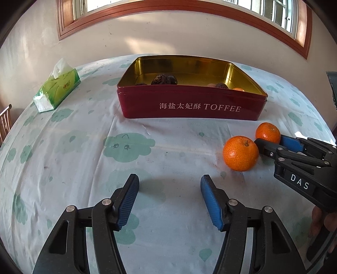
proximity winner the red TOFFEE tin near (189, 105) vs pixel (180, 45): red TOFFEE tin near (189, 105)
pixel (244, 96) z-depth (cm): 15.4
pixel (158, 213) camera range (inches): 4.2
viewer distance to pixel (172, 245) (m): 0.086
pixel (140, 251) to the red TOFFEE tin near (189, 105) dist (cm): 17.8
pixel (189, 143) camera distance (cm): 15.6
